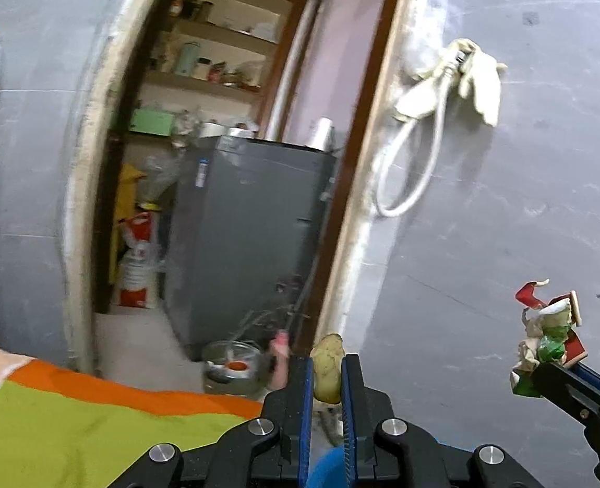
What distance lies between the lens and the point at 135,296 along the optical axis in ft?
4.719

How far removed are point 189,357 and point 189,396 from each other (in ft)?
2.924

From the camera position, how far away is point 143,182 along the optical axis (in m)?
1.481

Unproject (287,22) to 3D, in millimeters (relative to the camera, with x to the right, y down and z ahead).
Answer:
(-109, -1482, 1763)

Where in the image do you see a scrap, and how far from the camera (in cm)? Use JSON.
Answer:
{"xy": [327, 367], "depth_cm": 12.0}

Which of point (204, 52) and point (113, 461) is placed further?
point (204, 52)

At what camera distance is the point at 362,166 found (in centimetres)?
87.0

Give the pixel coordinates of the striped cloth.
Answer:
(61,432)

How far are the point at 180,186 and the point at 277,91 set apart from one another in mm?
935

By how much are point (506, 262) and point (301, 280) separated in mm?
726

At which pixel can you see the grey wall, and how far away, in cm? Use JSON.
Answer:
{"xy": [583, 192], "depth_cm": 45.1}

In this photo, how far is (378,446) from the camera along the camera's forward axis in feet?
0.219

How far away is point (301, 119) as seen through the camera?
1.641m

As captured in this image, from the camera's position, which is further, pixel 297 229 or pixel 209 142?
pixel 297 229

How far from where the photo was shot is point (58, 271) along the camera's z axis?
538mm

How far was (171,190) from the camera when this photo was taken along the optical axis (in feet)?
4.951

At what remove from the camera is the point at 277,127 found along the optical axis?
6.078 feet

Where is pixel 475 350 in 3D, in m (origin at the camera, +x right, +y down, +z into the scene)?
(0.408, 0.241, 0.637)

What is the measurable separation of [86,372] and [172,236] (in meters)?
0.845

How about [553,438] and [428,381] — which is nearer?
[553,438]
